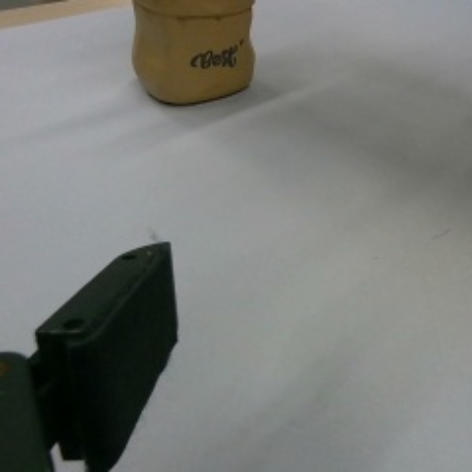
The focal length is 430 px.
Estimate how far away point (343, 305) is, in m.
0.195
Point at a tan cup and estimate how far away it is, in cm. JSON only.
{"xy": [191, 42], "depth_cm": 26.4}
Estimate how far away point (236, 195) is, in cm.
23.9
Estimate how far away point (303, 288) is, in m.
0.200
